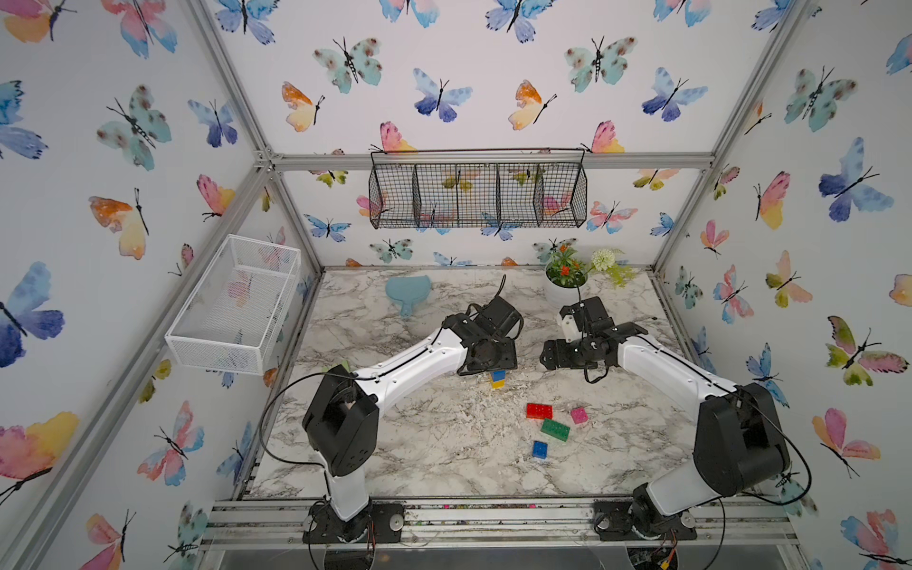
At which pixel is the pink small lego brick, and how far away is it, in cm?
(579, 415), 88.6 cm
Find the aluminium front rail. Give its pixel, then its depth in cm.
(773, 523), 76.3 cm
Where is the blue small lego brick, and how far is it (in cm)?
(539, 450), 83.7 cm
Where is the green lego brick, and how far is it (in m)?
(559, 431), 0.864 m
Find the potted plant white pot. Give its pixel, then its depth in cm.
(565, 276), 101.1 cm
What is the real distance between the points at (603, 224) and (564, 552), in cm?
89.7
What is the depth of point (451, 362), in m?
0.572
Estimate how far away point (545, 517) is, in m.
0.767
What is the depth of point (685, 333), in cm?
112.4
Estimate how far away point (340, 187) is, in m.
1.027
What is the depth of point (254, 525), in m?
0.763
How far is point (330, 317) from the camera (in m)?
1.105
